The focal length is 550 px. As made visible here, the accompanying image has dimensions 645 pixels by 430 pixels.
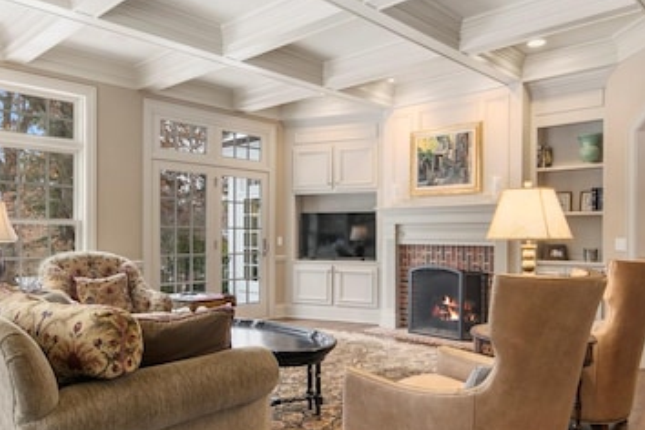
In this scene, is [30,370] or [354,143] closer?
[30,370]

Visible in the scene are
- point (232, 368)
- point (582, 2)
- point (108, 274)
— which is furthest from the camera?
point (108, 274)

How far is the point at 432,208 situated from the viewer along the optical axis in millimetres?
6151

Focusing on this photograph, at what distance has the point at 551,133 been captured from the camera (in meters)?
5.88

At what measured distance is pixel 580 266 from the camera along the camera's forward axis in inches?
211

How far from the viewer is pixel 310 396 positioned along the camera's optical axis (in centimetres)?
342

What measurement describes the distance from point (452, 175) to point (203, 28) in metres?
3.01

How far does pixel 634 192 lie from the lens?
4712 mm

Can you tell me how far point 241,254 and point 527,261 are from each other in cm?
433

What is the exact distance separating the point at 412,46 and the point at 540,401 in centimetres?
375

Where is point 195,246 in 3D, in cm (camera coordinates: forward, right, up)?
(642, -150, -38)

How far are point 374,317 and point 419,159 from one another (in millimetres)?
2031

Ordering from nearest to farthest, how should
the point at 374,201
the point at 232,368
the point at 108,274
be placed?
the point at 232,368, the point at 108,274, the point at 374,201

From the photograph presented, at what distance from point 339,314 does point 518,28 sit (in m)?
4.07

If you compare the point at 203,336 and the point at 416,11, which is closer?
the point at 203,336

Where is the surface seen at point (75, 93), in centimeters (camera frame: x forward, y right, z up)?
(536, -243, 118)

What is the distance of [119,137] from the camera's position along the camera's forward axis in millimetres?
5681

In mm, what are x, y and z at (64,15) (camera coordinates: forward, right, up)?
(3818, -1799, 1385)

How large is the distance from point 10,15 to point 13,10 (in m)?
0.15

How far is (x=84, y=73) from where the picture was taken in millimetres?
5374

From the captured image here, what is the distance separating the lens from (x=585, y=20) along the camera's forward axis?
13.2ft

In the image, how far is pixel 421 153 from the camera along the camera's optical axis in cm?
625
